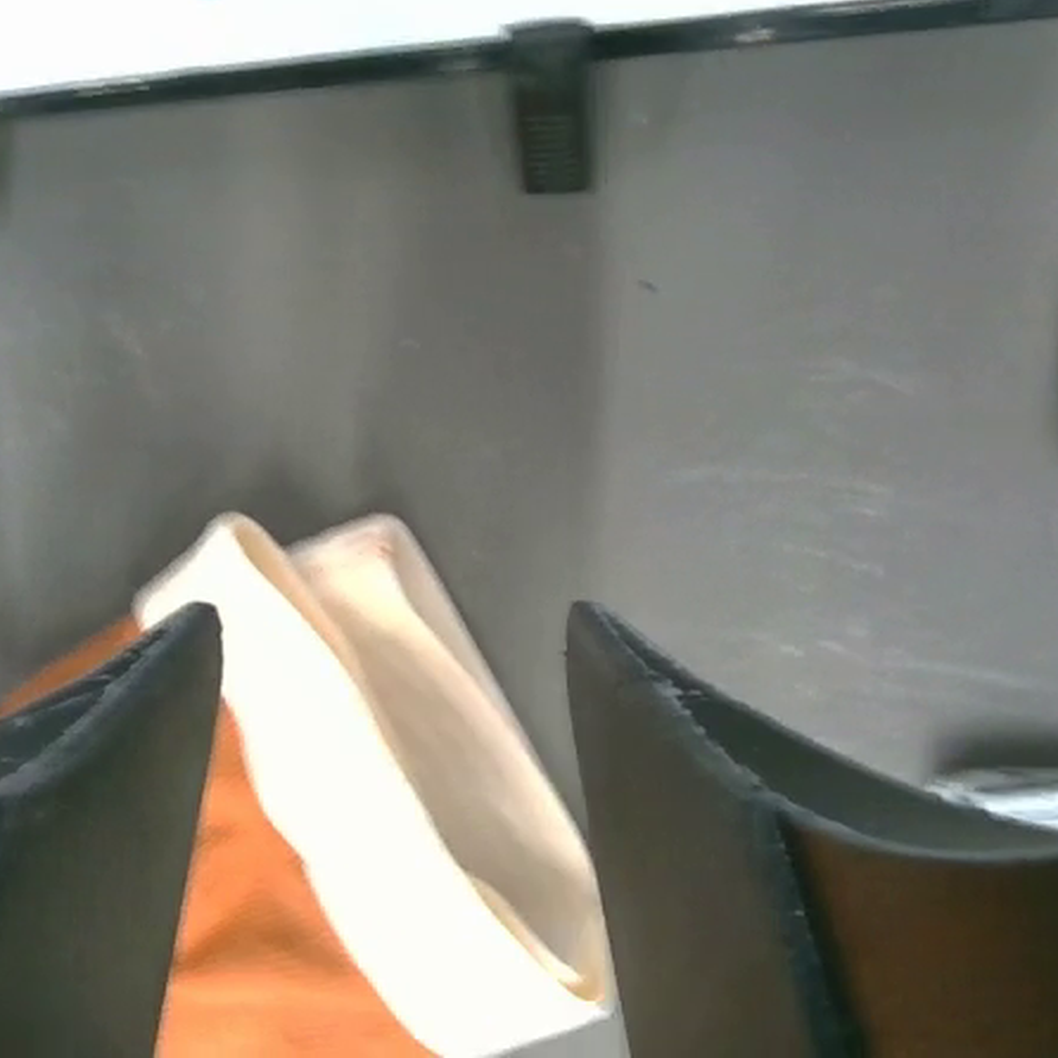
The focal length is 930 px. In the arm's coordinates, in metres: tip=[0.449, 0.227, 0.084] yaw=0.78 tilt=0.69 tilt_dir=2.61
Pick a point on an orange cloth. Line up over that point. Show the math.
Orange cloth: pixel (264, 985)
Going straight down, the gripper lands at: (453, 530)
Offset right in the image ≈ -0.049 m
Offset up in the image ≈ -0.129 m
Image right, in the arm's axes = (cos(yaw), sin(yaw)) = (cos(0.78), sin(0.78)) = (0.711, 0.703)
Image up, in the arm's axes = (-sin(yaw), cos(yaw)) = (-0.703, 0.711)
Move = offset right · image right + offset up · image up = -0.049 · (0.711, 0.703) + (-0.129) · (-0.703, 0.711) = (0.056, -0.126) m
New position = tip + move = (0.449, 0.227) + (0.056, -0.126) = (0.505, 0.101) m
Length of the move = √(0.056² + (-0.126)²) = 0.138 m
Lined up before the move (within 0.02 m)? 0.138 ≥ 0.02, so no
